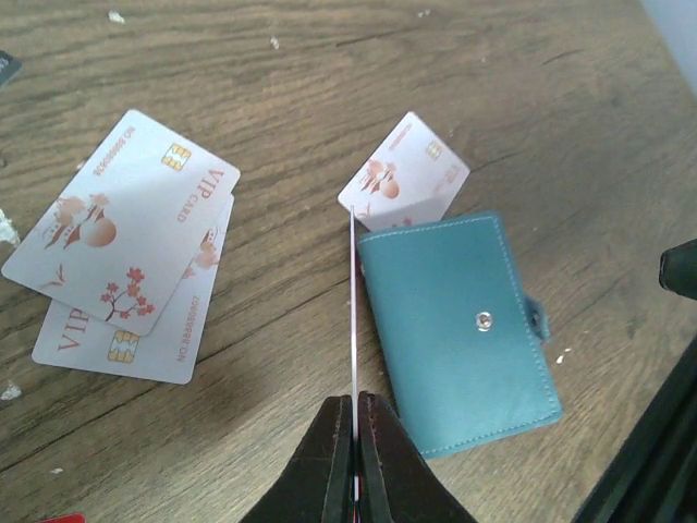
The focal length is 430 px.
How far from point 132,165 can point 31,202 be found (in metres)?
0.039

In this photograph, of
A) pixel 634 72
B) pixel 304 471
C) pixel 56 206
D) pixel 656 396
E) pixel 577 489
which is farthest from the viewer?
pixel 634 72

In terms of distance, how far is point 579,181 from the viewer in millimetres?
323

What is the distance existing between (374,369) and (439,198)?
109mm

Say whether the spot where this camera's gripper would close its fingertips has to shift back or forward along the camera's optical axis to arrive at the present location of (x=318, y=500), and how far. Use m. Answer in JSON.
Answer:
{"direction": "back", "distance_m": 0.041}

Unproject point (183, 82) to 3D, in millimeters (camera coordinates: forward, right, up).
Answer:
(200, -80, 87)

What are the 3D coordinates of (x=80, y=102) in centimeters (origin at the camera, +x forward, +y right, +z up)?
(17.7, -11.5, 6.8)

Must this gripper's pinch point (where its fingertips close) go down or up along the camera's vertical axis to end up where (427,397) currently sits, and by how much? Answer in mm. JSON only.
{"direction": "down", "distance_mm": 24}

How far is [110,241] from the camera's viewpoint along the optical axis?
167 millimetres

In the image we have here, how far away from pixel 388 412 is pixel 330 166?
16.5cm

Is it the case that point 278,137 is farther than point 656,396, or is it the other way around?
point 656,396

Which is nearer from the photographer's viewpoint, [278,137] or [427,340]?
[427,340]

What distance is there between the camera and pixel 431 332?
0.640 ft

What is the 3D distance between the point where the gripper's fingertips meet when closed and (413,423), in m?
0.103

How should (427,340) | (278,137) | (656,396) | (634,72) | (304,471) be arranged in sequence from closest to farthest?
(304,471)
(427,340)
(278,137)
(656,396)
(634,72)

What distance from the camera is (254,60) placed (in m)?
0.222

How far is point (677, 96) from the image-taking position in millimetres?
444

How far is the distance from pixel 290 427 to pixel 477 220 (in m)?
0.132

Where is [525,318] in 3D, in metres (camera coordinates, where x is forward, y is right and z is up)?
(0.205, 0.083, -0.026)

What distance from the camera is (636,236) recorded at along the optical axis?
0.337 meters

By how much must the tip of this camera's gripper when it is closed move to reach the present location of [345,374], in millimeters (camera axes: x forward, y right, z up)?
(102, -4, -16)

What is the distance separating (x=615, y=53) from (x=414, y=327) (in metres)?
0.388

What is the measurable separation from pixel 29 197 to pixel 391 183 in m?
0.166

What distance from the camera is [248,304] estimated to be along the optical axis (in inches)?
7.32

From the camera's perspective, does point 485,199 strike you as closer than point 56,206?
No

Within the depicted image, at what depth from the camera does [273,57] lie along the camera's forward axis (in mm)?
228

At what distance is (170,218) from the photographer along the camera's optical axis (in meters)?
0.180
